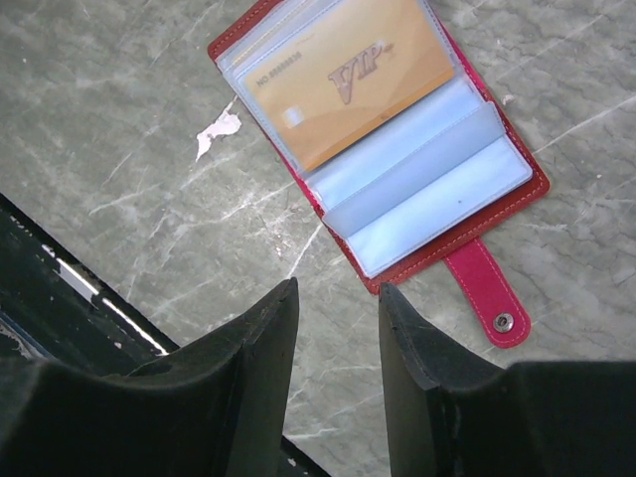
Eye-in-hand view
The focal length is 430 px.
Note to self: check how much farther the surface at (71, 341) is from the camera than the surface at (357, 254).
0.069 m

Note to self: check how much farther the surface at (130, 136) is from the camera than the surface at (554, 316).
0.051 m

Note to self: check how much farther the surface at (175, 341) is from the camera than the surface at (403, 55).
0.079 m

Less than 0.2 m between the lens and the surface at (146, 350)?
no

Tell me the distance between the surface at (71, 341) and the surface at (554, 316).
0.293 m

